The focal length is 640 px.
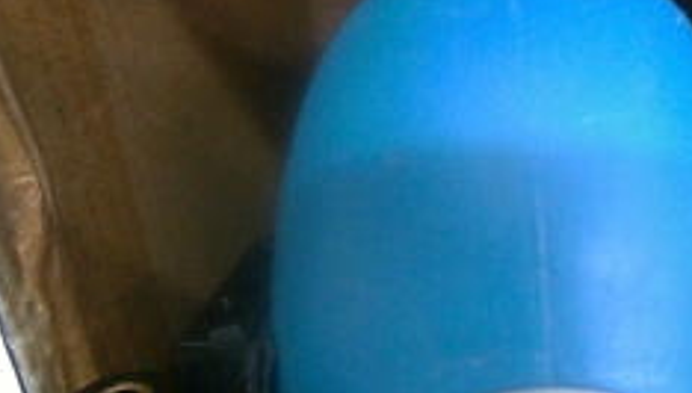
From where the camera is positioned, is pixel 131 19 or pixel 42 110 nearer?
pixel 42 110

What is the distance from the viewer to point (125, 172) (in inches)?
3.57

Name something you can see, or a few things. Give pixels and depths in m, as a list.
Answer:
- blue plastic bottle [527,243]: 0.065 m

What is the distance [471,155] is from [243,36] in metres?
0.07

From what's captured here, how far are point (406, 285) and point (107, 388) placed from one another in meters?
0.03

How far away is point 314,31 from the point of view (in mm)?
212

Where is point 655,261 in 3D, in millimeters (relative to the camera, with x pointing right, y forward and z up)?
(33, 64, -7)

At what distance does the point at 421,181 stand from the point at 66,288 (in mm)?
41

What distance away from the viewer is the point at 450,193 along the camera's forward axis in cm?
6.8

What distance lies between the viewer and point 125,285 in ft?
0.23

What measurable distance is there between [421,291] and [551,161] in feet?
0.06

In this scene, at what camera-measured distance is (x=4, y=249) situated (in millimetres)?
69

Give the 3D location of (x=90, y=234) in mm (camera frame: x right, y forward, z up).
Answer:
(-30, 81, -5)

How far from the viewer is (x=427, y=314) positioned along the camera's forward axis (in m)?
0.07

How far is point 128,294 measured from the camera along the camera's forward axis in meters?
0.07

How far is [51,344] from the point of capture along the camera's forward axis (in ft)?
0.22

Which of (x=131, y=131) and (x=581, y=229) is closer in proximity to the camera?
(x=581, y=229)
